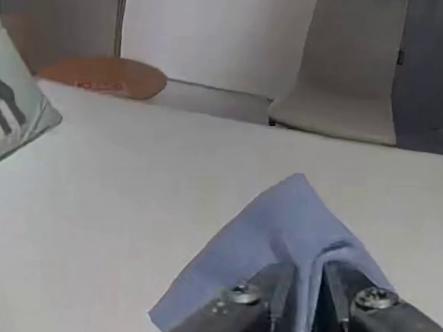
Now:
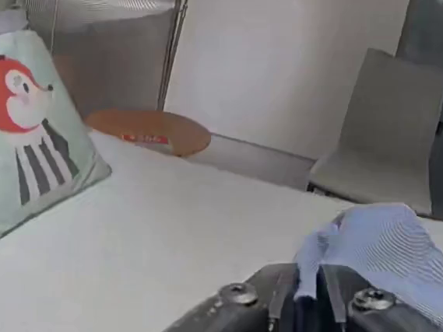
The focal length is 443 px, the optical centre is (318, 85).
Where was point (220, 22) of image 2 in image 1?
out of view
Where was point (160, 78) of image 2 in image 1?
[114, 25]
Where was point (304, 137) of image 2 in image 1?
[261, 75]
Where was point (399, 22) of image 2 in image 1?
out of view
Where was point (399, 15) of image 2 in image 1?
out of view
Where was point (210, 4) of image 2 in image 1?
out of view
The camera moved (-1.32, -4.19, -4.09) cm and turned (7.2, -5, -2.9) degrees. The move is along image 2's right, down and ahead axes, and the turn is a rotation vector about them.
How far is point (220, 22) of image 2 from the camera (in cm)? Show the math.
Match in image 1: out of view, so can't triangulate
Estimated depth ~ 266.8 cm
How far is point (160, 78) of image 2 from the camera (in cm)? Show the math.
Match in image 1: (114, 25)
Lens distortion: too large to triangulate
Estimated depth ~ 256.3 cm
